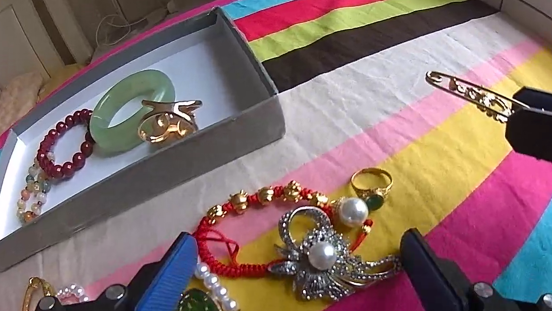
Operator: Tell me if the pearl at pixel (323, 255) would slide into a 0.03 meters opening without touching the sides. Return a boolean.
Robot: true
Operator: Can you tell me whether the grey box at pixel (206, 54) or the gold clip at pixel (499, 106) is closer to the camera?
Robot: the gold clip
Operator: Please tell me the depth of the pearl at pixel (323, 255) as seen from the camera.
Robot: approximately 10.7 centimeters
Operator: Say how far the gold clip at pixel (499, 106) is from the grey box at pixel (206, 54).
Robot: approximately 23.2 centimeters
